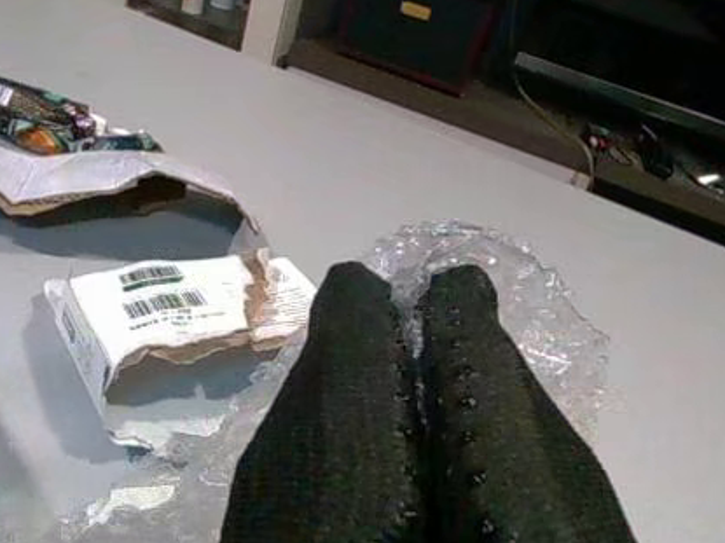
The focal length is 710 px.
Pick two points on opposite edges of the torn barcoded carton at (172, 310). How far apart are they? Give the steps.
Real size ≈ 10.2 cm
Edge pixels: (68, 350), (292, 265)
Apparent size = sqrt((292 - 68)^2 + (350 - 265)^2) = 240 px
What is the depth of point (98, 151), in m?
0.41
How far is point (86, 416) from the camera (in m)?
0.25
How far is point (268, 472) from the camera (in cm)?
6.2
